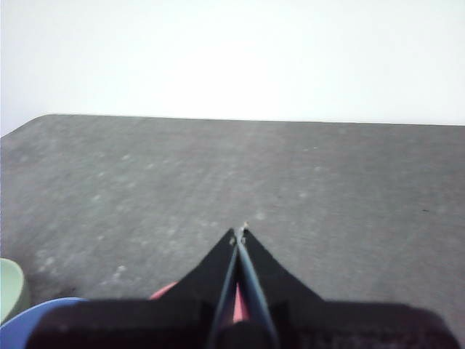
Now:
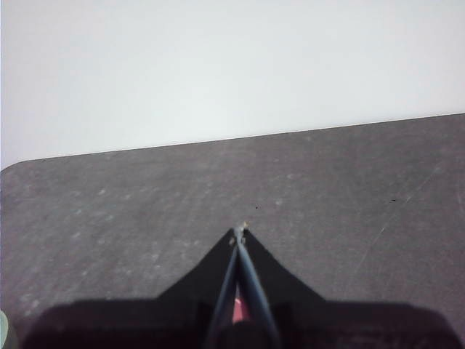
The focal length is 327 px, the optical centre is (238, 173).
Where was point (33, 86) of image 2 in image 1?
[68, 40]
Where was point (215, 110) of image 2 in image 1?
[248, 89]
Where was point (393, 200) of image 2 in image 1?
[424, 210]
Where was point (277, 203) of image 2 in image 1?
[301, 195]
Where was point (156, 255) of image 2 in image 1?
[173, 230]
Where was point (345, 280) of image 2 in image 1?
[363, 287]
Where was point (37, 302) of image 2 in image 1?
[52, 259]
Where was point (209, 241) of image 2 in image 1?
[227, 224]
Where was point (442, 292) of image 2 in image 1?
[464, 316]
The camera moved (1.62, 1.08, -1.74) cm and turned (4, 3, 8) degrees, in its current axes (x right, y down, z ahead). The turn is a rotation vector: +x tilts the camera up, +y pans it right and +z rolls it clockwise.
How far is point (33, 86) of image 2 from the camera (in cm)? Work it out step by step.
Match in image 1: (68, 40)
Lens distortion: small
Corrected for the turn = (68, 40) rotated by (-4, -3, -8) degrees = (34, 88)
Disparity in y = 88 - 86 = 2 px, too small to triangulate
Depth ≈ 84.2 cm
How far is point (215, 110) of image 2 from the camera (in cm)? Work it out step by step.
Match in image 1: (248, 89)
Lens distortion: small
Corrected for the turn = (248, 89) rotated by (-4, -3, -8) degrees = (221, 113)
Disparity in x = 221 - 215 = 6 px, too small to triangulate
Depth ≈ 81.1 cm
